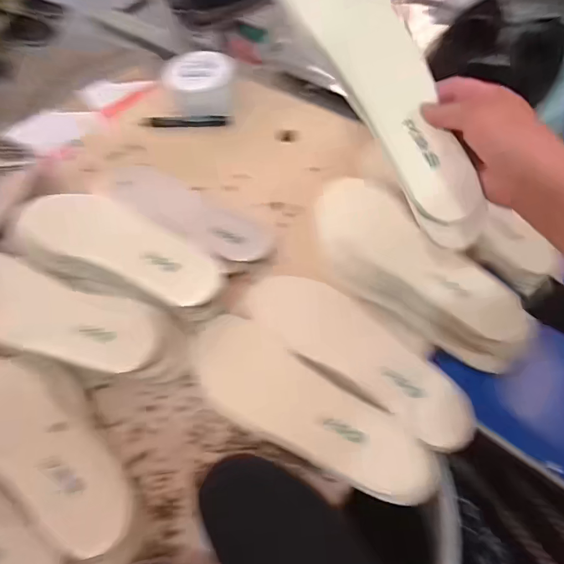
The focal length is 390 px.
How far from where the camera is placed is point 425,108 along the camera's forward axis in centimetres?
30.9

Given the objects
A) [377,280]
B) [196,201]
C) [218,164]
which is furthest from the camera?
[218,164]

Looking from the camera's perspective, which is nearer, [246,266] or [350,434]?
[350,434]

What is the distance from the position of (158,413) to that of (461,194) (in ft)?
1.15

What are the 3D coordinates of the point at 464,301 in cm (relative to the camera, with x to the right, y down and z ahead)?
(18.3, 1.9, 39.2)

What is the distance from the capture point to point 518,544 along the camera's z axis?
40.8cm

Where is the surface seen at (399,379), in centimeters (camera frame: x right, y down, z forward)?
(11.5, 9.6, 38.4)

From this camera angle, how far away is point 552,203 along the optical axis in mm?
258

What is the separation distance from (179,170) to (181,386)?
1.054ft

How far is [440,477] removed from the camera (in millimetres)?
353

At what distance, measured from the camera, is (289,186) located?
53.8cm

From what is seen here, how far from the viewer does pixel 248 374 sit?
40.4 cm

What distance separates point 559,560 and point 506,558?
0.05 m

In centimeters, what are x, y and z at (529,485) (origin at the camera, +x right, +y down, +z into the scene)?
(27.1, 22.2, 42.9)

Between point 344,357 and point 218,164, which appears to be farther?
point 218,164

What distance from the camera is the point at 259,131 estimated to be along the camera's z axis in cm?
61.1

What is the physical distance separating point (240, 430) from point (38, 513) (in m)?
0.18

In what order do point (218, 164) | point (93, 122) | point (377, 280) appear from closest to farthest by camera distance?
point (377, 280), point (218, 164), point (93, 122)

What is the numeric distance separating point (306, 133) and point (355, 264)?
0.803 feet

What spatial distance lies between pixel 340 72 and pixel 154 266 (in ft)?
0.87

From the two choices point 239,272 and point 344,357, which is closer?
point 344,357

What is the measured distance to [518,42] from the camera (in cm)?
61.4

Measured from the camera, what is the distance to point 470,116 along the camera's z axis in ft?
0.93
